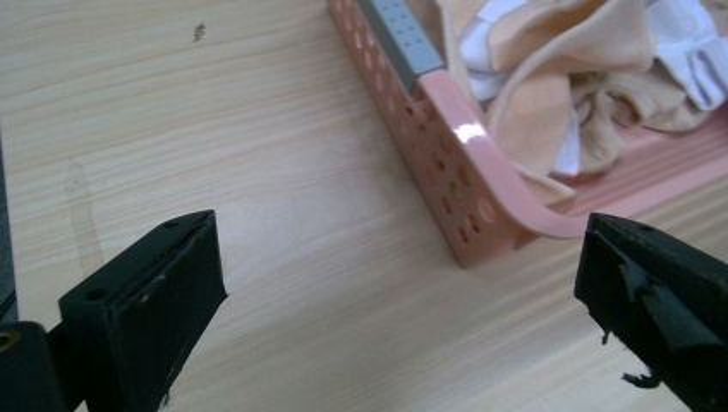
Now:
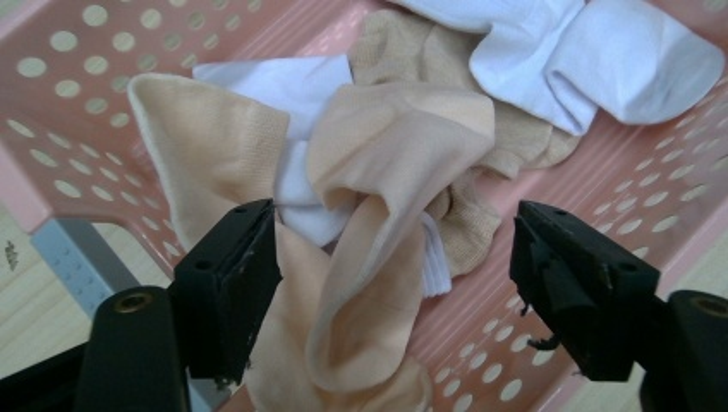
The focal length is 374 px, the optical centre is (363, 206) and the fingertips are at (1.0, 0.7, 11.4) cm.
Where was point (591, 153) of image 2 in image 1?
[706, 139]
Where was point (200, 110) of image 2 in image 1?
out of view
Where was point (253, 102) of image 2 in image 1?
out of view
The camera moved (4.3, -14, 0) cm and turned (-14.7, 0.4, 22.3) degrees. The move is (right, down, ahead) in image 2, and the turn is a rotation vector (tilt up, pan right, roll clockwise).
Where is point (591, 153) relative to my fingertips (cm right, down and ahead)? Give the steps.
Match in image 1: (706, 139)
Lens distortion: small
With the camera's turn undone = (706, 139) rotated by (14.7, -0.4, -22.3) degrees = (670, -112)
Shift in y = -112 - 153 = -265 px
Pixels from centre = -112 - 206 = -318 px
Depth = (focal length × move down - pixels from centre × move ahead) / shift = (374 × (-14) - (-318) × 0) / (-265) = (-5236 - 0) / (-265) = -5236 / (-265) = 19.8 cm
Right of the camera = (x - centre x) × depth / focal length = (591 - 363) × 19.8 / 374 = 12.1 cm
Down from the camera = (y - centre y) × depth / focal length = (153 - 206) × 19.8 / 374 = -2.8 cm
From the fingertips = (right, down, depth) - fingertips = (12.1, -2.8, 19.8) - (1.0, 0.7, 11.4) = (11.1, -3.5, 8.4) cm
Between the fingers? no
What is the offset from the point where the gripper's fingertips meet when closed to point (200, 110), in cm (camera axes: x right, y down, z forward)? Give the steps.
Match in image 1: out of view, so can't triangulate
Depth ≈ 14.8 cm
Right of the camera = (x - centre x) × depth / focal length = (200 - 363) × 14.8 / 374 = -6.5 cm
Down from the camera = (y - centre y) × depth / focal length = (110 - 206) × 14.8 / 374 = -3.8 cm
From the fingertips = (right, down, depth) - fingertips = (-6.5, -3.8, 14.8) - (1.0, 0.7, 11.4) = (-7.5, -4.5, 3.4) cm
Between the fingers? no
